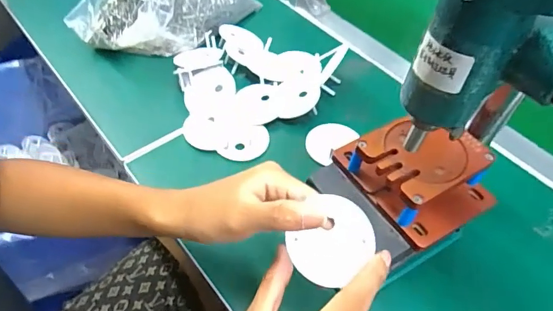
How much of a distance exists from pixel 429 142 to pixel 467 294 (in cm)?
14.6

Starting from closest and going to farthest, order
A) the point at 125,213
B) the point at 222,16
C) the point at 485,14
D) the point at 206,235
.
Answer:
the point at 485,14
the point at 206,235
the point at 125,213
the point at 222,16

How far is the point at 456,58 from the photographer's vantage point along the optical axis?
0.232 meters

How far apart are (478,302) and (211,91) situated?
348mm

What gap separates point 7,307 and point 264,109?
32.8 centimetres

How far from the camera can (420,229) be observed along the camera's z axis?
13.64 inches

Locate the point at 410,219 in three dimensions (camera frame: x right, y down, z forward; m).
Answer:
(0.105, 0.051, 0.342)

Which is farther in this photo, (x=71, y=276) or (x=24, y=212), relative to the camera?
(x=71, y=276)

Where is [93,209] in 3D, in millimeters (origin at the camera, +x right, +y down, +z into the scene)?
(-161, 48, 350)

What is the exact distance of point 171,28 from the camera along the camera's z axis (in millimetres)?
569

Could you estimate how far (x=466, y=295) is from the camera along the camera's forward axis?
387 mm

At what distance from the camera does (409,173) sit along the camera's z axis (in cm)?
33.7

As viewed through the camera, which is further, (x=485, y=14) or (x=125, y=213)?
(x=125, y=213)

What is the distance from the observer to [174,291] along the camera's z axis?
20.00 inches

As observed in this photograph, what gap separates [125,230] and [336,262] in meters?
0.180

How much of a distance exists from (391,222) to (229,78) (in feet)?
0.868

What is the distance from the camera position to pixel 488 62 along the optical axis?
22.9 cm

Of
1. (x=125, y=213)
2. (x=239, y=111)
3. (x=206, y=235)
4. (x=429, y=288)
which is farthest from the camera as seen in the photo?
(x=239, y=111)

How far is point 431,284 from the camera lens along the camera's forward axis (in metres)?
0.390

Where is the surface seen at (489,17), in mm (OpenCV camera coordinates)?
(100, -65, 214)

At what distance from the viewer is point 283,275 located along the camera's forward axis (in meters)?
0.296

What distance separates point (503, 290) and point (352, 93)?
274mm

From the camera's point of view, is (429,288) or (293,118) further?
(293,118)
